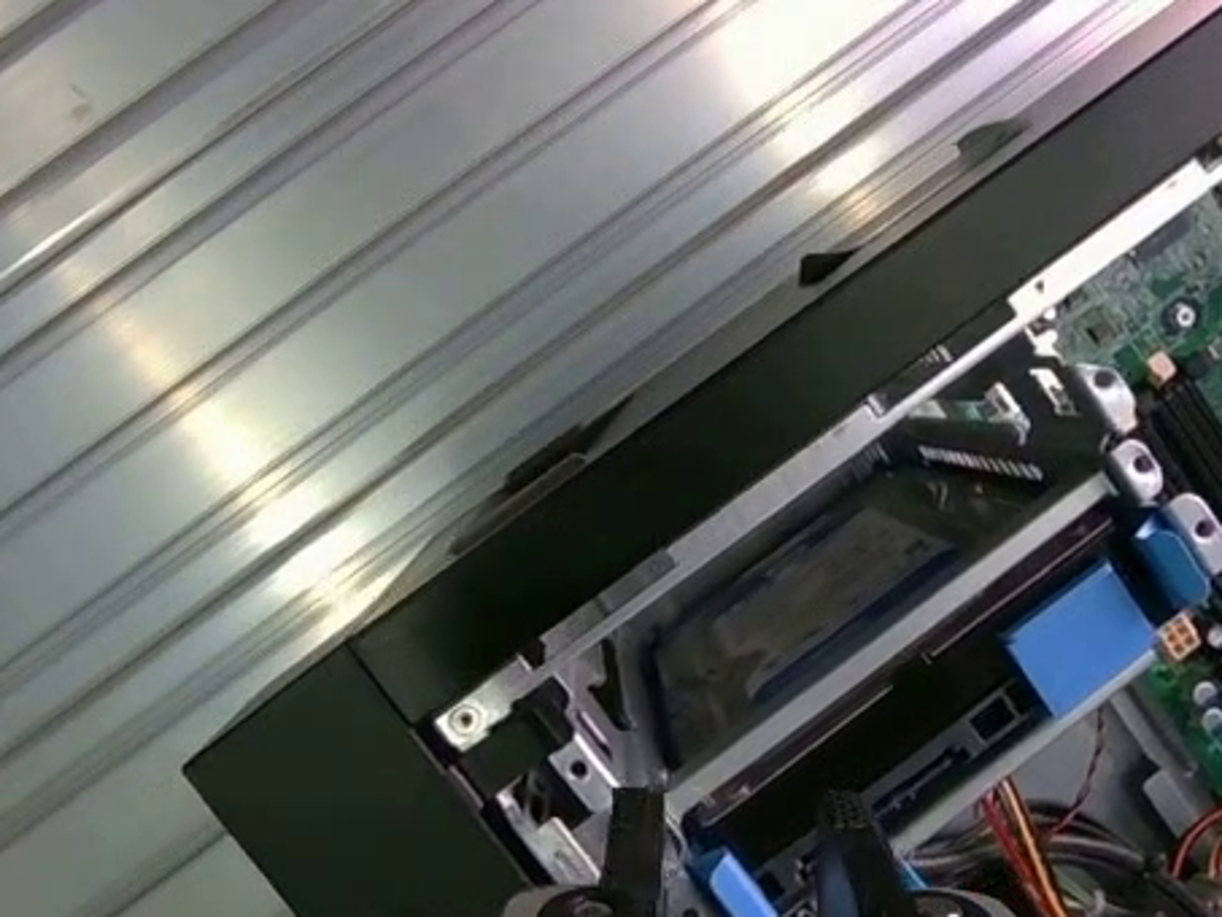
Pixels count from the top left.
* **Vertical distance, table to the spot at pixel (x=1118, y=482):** 6.3 inches
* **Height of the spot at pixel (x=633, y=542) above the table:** 7.0 inches
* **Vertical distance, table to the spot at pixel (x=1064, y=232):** 6.9 inches
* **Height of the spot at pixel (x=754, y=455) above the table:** 7.0 inches
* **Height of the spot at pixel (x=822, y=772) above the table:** 6.2 inches
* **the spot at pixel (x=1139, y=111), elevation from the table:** 6.9 inches
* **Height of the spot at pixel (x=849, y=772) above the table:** 6.2 inches
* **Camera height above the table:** 14.2 inches
